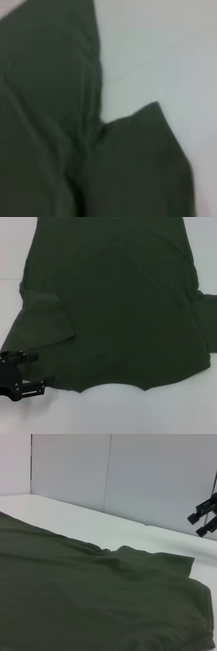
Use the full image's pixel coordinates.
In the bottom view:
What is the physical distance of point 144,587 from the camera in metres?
0.498

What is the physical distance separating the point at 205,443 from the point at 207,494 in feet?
0.489

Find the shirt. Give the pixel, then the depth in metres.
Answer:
(72, 592), 0.455 metres

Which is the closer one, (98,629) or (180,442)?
(98,629)

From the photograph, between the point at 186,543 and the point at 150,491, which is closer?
the point at 186,543

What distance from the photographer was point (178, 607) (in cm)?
44.8

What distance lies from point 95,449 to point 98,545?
0.466 meters

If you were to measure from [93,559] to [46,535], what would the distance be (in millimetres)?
191

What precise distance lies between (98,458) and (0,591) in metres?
0.705

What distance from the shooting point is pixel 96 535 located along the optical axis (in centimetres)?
76.9

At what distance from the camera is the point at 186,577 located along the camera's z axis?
1.815ft

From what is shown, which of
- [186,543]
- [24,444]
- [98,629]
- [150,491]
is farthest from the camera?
[24,444]

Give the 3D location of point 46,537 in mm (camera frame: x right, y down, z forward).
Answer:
(-159, -13, 708)

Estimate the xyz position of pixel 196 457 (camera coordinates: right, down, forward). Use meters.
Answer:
(0.263, -0.256, 0.843)

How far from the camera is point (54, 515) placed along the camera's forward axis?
0.930 meters

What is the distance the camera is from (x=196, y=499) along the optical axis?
0.872 metres

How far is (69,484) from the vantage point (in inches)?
43.33

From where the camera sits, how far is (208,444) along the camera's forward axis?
81.8 cm
